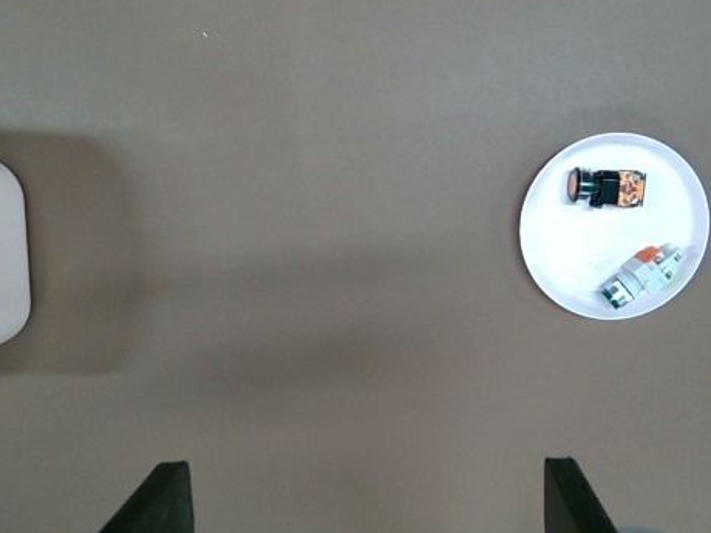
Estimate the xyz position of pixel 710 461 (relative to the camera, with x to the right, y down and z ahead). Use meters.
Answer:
(0.381, 0.210, 0.613)

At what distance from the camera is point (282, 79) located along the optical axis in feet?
1.956

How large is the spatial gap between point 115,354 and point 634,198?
562 millimetres

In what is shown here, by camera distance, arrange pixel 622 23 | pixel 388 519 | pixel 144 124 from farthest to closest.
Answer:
1. pixel 388 519
2. pixel 144 124
3. pixel 622 23

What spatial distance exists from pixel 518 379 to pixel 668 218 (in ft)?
0.735

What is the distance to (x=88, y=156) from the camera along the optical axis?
63.4cm

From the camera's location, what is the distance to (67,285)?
2.173 ft

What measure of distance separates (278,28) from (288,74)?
0.045m

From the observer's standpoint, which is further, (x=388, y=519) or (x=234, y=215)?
(x=388, y=519)

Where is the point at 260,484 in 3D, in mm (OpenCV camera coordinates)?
(-104, 242, 679)

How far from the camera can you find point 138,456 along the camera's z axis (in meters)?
0.689

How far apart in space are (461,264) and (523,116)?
6.31 inches

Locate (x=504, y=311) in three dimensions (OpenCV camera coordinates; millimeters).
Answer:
(155, 46, 611)

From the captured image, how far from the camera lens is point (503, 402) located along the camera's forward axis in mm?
628

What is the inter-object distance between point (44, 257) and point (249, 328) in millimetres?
230

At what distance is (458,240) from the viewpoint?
1.981 feet

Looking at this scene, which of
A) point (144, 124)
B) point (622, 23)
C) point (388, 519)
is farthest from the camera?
point (388, 519)

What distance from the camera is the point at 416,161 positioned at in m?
0.595

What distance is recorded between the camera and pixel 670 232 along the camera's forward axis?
57.3cm

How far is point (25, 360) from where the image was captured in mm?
684

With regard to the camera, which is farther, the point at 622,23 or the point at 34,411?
the point at 34,411

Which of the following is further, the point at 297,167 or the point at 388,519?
the point at 388,519

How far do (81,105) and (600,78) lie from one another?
520mm
